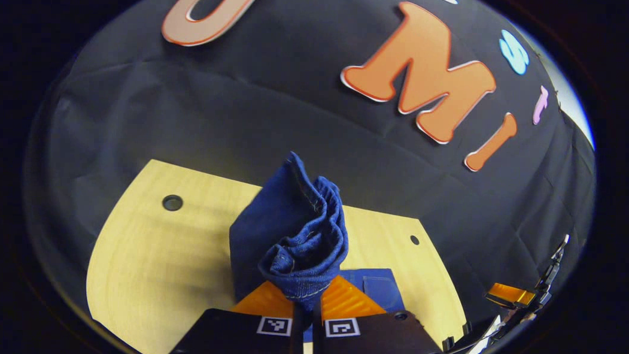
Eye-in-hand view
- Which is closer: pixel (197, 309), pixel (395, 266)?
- Pixel (197, 309)
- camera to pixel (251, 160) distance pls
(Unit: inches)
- 19.2 inches
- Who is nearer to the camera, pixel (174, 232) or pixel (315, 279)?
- Pixel (315, 279)
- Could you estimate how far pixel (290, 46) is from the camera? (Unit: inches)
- 10.7 inches
